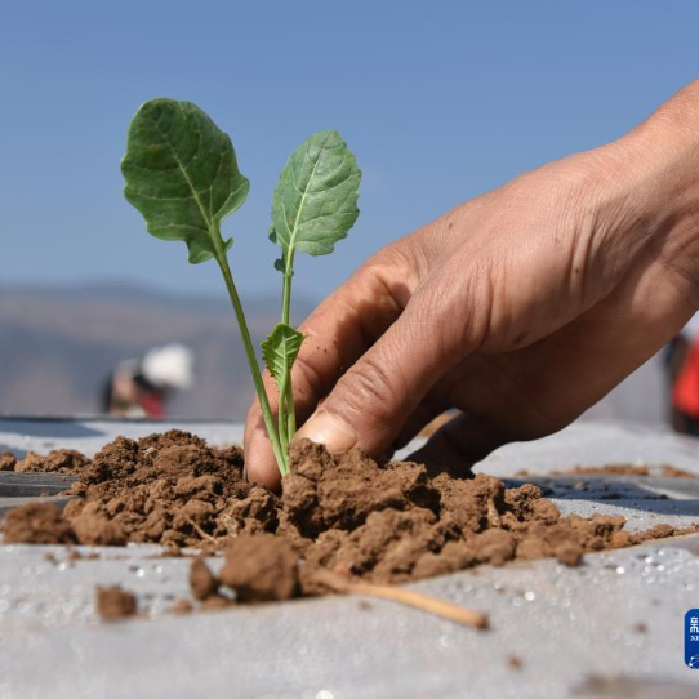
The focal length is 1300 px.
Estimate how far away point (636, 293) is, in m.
0.53
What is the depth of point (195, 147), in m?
0.45
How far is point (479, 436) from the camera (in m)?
0.63
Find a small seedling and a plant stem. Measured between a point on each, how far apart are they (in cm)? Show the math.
Small seedling: pixel (212, 191), depth: about 46.5 cm
Plant stem: pixel (252, 364), depth: about 48.0 cm
Offset across the image: about 6.3 cm
Depth offset = 48.0 - 46.5 = 1.5 cm
Total distance = sqrt(offset across the image^2 + depth offset^2) = sqrt(6.3^2 + 1.5^2) = 6.5 cm
